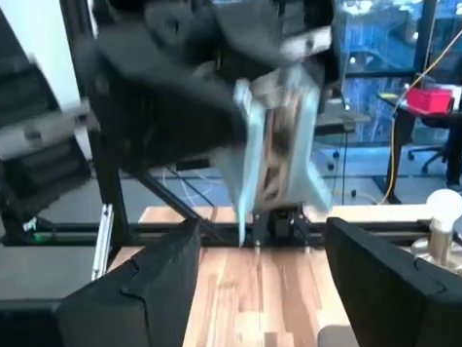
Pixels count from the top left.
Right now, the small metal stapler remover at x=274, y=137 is 1.3 inches from the gripper tips.
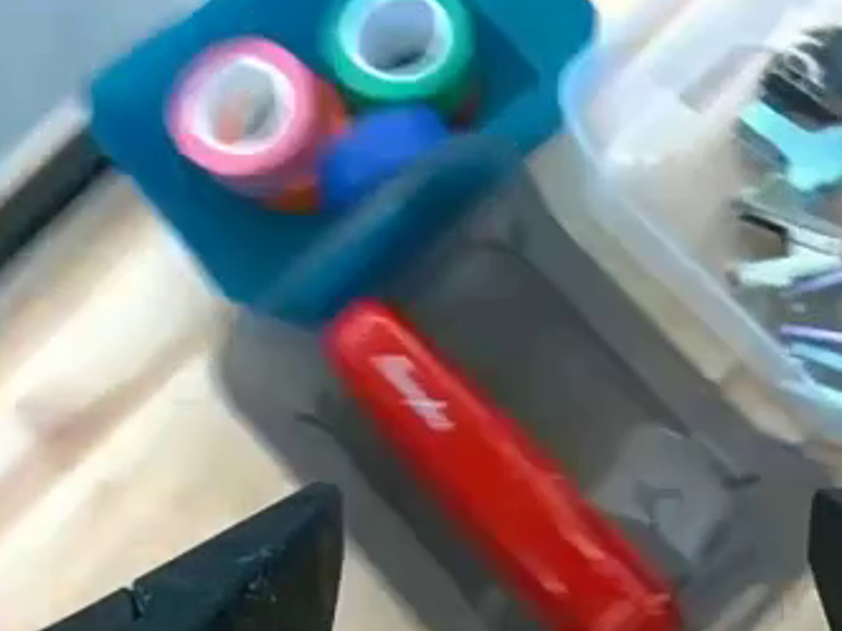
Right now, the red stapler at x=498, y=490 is 7.1 inches from the gripper tips.
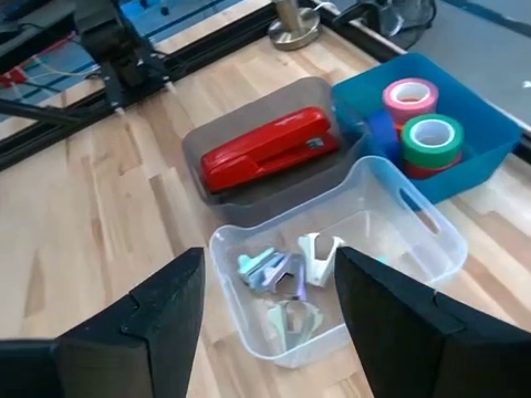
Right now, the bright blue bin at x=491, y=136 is 14.9 inches from the gripper tips.
